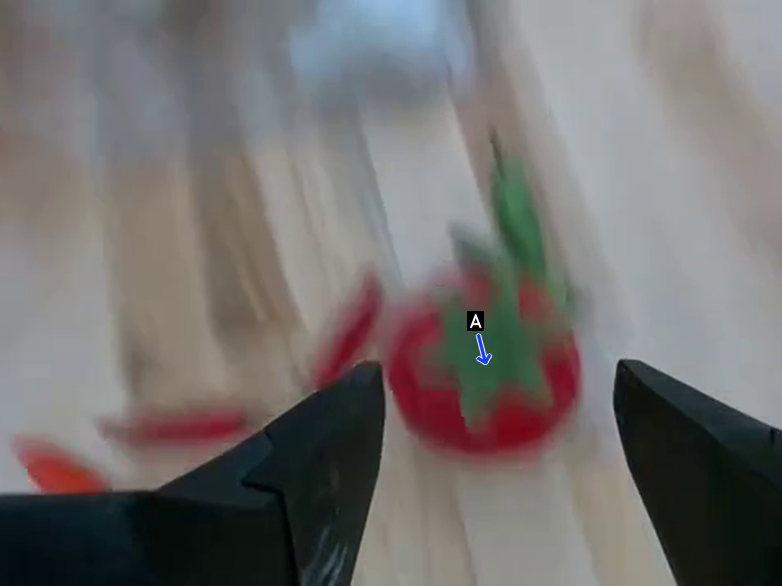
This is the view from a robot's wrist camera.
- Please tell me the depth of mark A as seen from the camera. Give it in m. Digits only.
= 0.163
